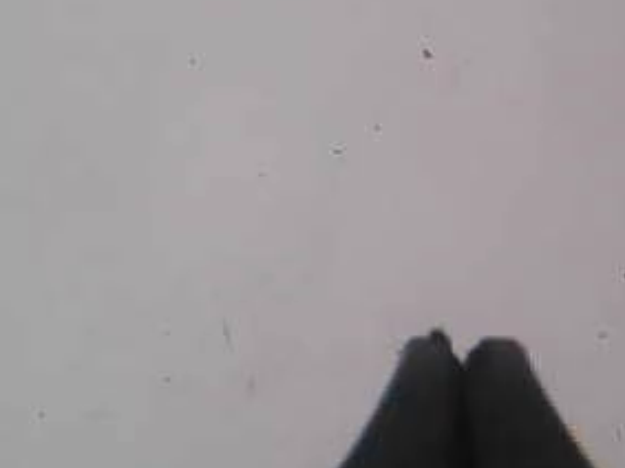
Operator: I need the depth offset of the spot at pixel (34, 69) relative to the spot at pixel (250, 283), please.
Robot: approx. 6.7 cm
Operator: Checking: how far is the spot at pixel (310, 104) from the spot at pixel (323, 1)?
Robot: approx. 5.3 cm
Operator: How far does the camera sit from the spot at pixel (323, 1)?
Robot: approx. 36.3 cm
Operator: Quick one: the spot at pixel (310, 104) nearer the lens than the spot at pixel (573, 312)?
Robot: no
